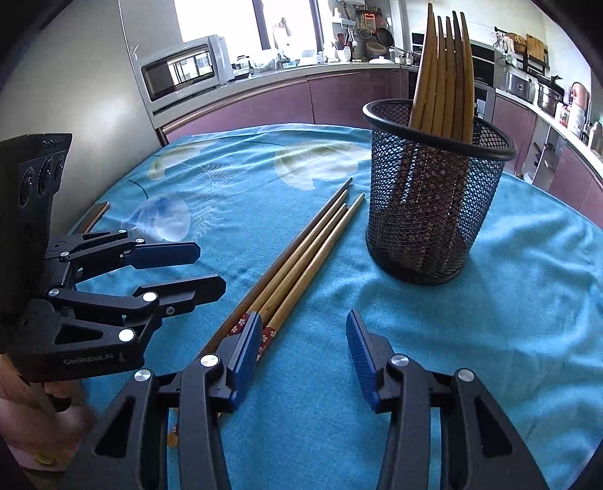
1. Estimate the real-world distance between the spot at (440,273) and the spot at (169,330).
My estimate is 19.4 cm.
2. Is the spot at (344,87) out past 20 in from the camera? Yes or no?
Yes
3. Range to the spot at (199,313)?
The spot at (199,313) sits about 15.1 cm away.
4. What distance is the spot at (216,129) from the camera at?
Somewhere near 68.0 cm.
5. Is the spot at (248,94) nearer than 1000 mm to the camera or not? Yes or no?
Yes
